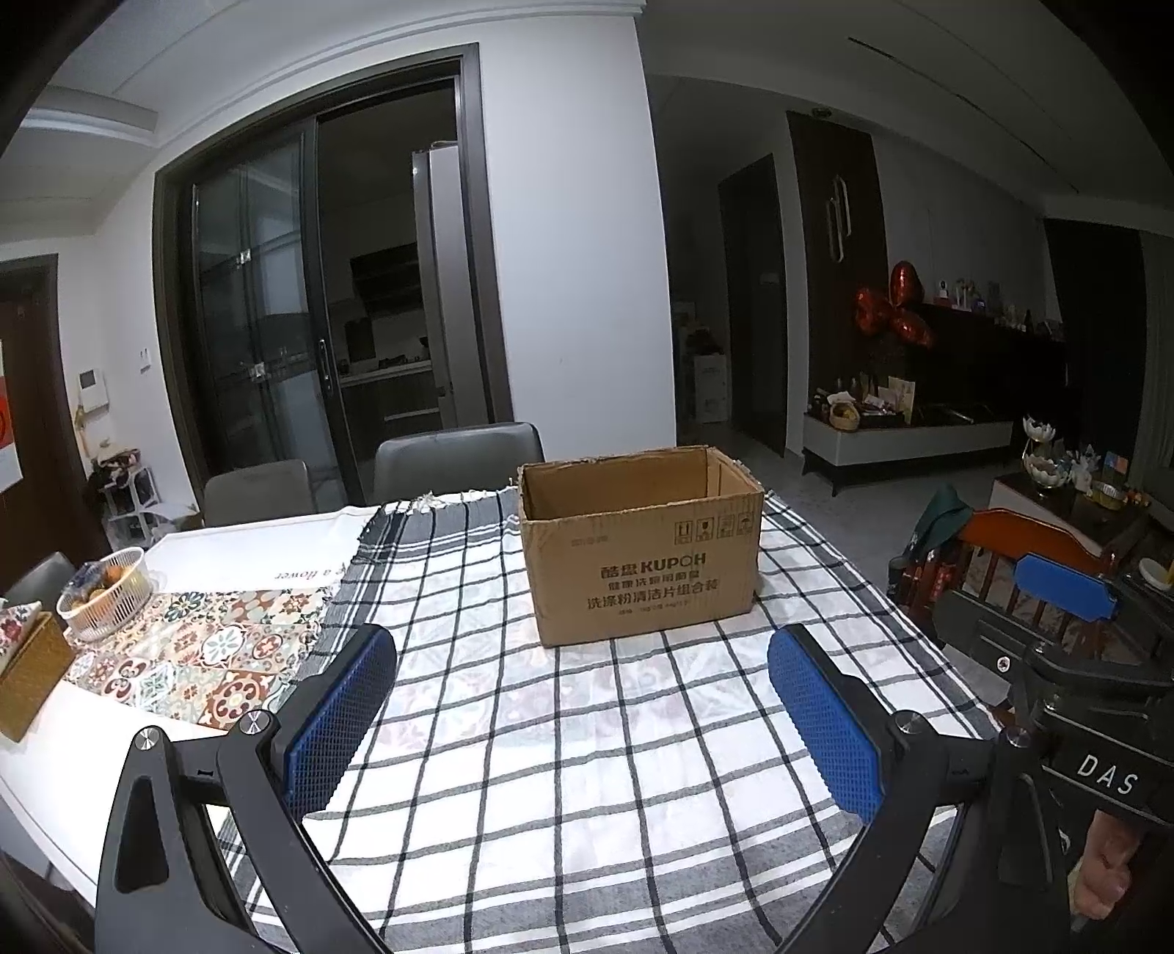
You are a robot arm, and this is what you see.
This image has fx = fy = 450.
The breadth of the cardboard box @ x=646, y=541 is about 0.227 m.
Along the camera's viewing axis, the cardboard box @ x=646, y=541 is 0.409 m out.
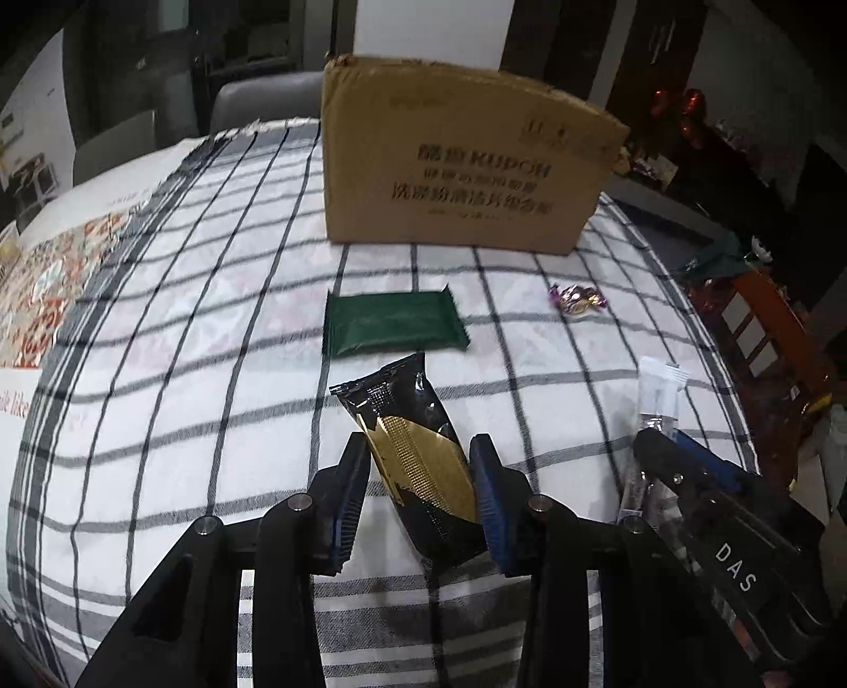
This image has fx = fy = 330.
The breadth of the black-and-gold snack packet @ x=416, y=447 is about 0.031 m.
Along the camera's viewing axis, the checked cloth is 0.167 m out.
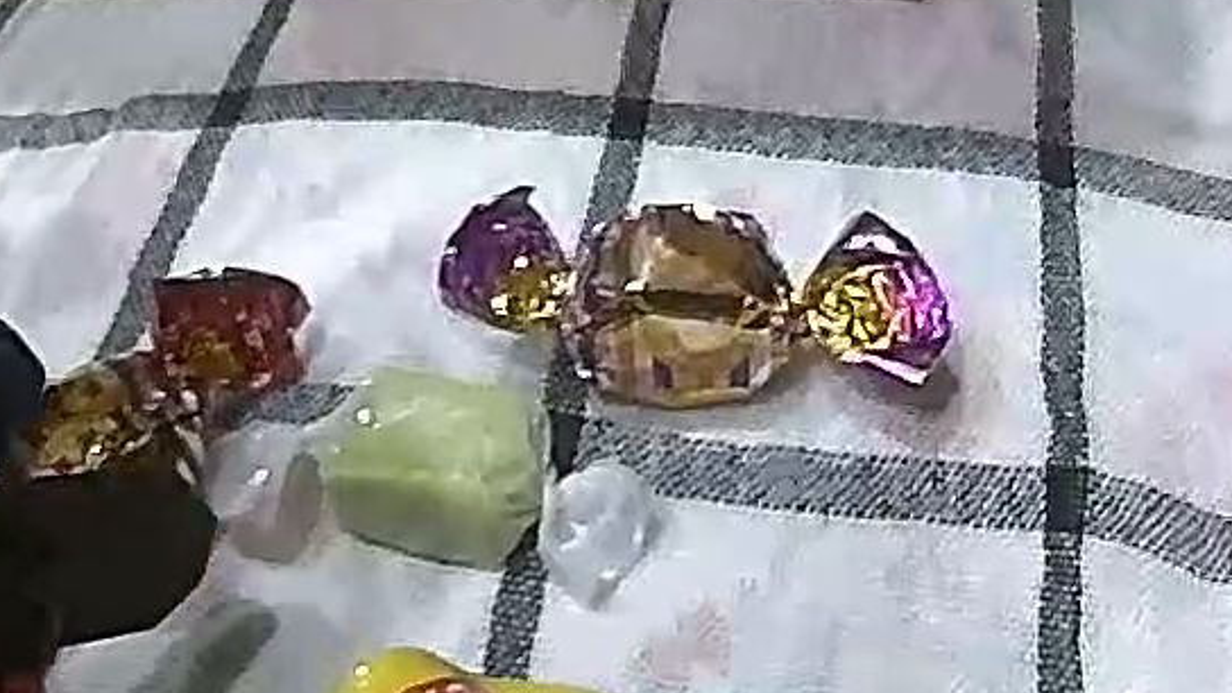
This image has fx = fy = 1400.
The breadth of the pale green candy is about 0.025 m.
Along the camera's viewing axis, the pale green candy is 0.153 m out.
